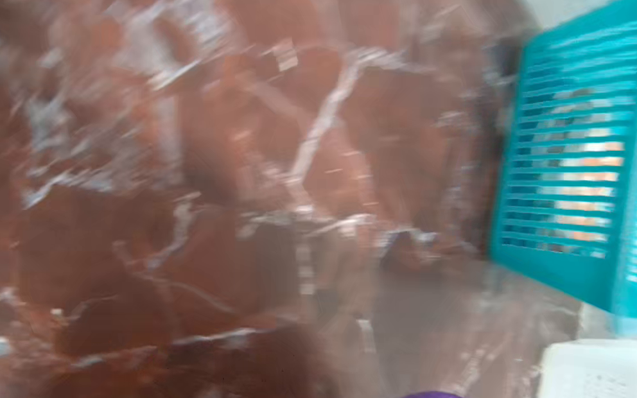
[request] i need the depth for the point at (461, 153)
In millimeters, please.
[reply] 353
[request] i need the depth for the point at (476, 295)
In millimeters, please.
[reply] 402
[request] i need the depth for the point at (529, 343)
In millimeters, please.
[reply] 537
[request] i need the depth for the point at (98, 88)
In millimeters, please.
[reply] 143
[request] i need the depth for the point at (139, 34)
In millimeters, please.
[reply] 152
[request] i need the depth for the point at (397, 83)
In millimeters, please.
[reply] 280
